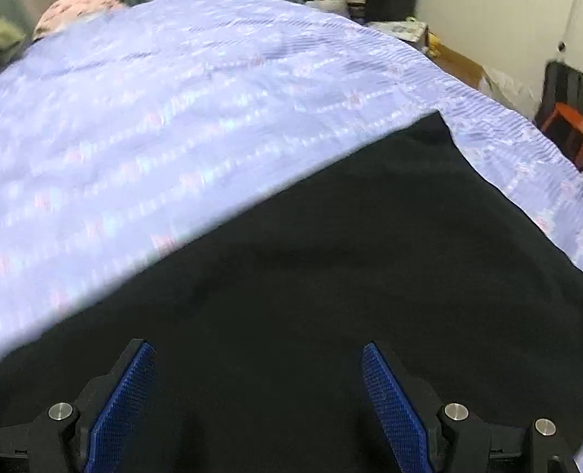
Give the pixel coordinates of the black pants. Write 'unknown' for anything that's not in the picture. column 317, row 301
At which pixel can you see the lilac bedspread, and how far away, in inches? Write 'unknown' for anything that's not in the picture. column 152, row 114, 13.0 inches
